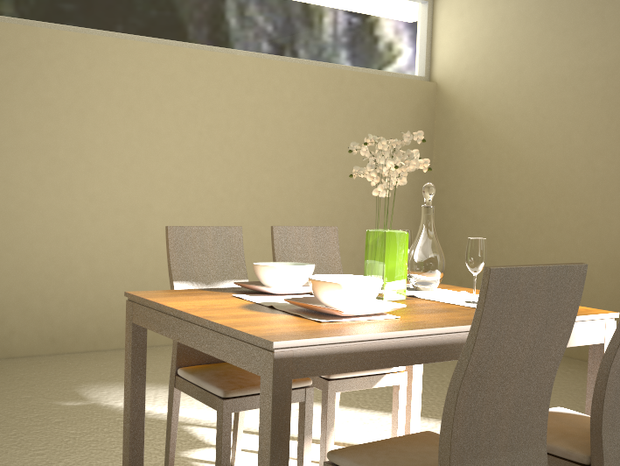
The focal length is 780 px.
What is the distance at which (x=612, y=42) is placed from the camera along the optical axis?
18.7 feet

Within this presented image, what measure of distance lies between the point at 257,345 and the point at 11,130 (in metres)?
3.61

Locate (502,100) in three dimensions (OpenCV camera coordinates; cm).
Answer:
(157, -109, 650)

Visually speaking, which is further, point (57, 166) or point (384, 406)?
point (57, 166)

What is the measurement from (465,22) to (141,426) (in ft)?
17.0

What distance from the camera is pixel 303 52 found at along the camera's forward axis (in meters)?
6.40

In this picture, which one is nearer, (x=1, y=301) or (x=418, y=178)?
(x=1, y=301)

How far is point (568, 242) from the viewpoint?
5.98 metres

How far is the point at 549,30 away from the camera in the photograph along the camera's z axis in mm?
6125

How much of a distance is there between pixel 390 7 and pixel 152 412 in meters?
4.38

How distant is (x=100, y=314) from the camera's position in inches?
213

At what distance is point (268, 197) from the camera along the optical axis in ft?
20.2

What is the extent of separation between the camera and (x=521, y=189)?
6.34 metres

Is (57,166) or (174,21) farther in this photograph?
(174,21)

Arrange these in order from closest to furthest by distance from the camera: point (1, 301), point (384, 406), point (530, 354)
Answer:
point (530, 354), point (384, 406), point (1, 301)

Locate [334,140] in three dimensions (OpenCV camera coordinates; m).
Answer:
(0.20, -0.77, 6.49)

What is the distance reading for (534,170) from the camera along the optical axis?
20.5 ft

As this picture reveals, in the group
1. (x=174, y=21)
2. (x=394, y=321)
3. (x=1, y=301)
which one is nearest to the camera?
(x=394, y=321)

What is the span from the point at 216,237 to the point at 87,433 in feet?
3.99

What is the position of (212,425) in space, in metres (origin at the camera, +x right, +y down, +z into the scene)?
(-0.48, 0.96, 3.83)

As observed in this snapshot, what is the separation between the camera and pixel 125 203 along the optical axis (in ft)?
17.9

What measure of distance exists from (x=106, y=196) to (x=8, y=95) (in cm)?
93

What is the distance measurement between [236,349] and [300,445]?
3.18ft
